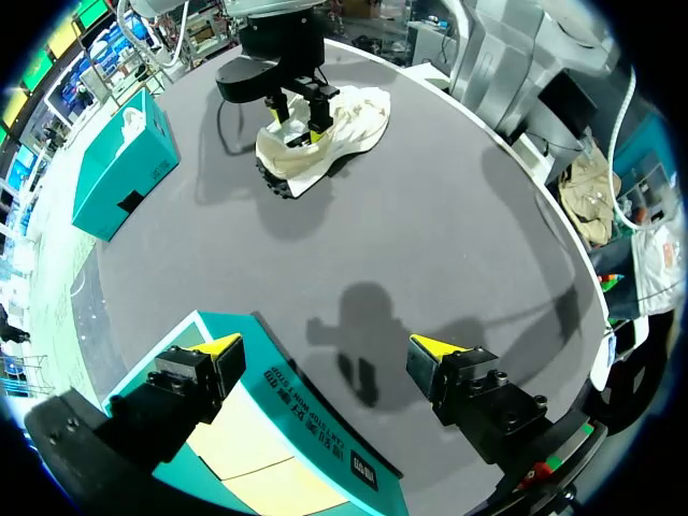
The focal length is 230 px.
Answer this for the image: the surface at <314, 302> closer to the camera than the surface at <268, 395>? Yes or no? No.
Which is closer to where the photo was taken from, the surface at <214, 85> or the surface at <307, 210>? surface at <307, 210>
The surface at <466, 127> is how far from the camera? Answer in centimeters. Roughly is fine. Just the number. 40
